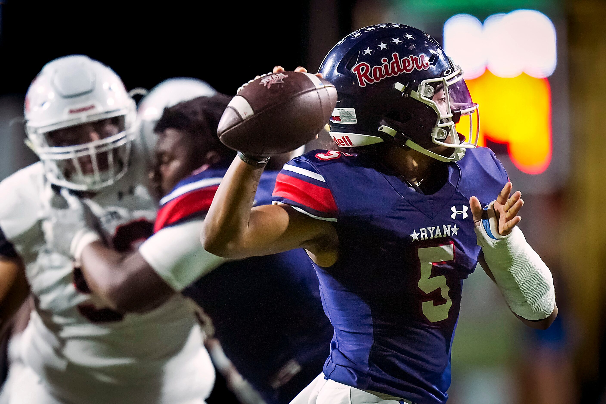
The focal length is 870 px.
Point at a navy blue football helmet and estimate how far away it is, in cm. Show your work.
Location: (399, 91)
Opposite edges: (327, 55), (477, 134)
Size in the image = √((477 − 327)² + (134 − 55)²) = 170 px
Physical size ≈ 30.3 cm
Distance = focal length × physical size / size in the image = 870 × 30.3 / 170 = 155.1 cm
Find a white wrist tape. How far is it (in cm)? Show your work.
Location: (516, 269)
Opposite edges: (485, 208), (546, 316)
Size in the image = √((546 − 485)² + (316 − 208)²) = 124 px
Physical size ≈ 23.1 cm
Distance = focal length × physical size / size in the image = 870 × 23.1 / 124 = 162.1 cm
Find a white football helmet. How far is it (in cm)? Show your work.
Location: (73, 108)
Opposite edges: (66, 56), (94, 189)
Size in the image = √((94 − 66)² + (189 − 56)²) = 136 px
Physical size ≈ 29.6 cm
Distance = focal length × physical size / size in the image = 870 × 29.6 / 136 = 189.4 cm
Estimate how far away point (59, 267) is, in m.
1.922
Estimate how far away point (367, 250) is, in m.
1.507
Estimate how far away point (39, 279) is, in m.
1.932
